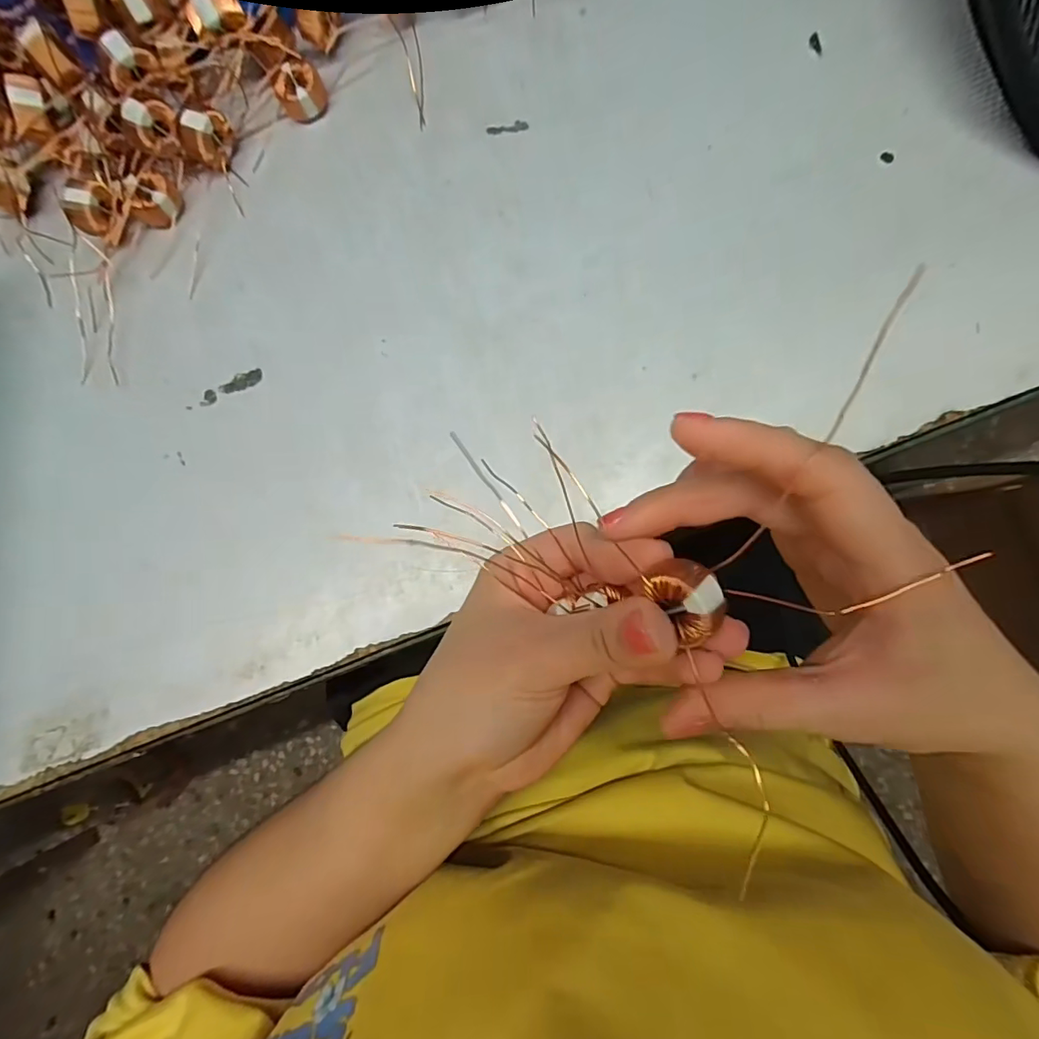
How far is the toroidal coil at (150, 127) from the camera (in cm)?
24.9
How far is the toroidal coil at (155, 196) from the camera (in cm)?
26.5
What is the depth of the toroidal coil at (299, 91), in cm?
27.0
